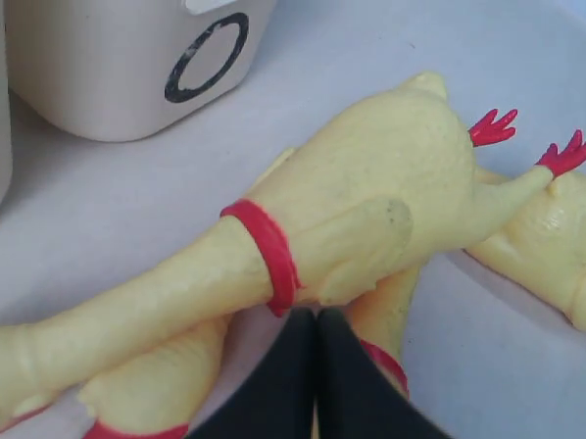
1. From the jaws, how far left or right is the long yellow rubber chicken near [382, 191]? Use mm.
27 to the right
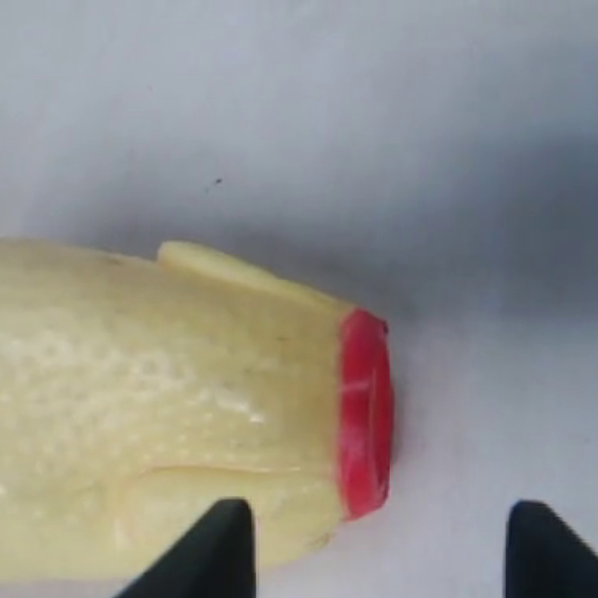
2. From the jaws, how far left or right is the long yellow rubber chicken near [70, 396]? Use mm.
67 to the left
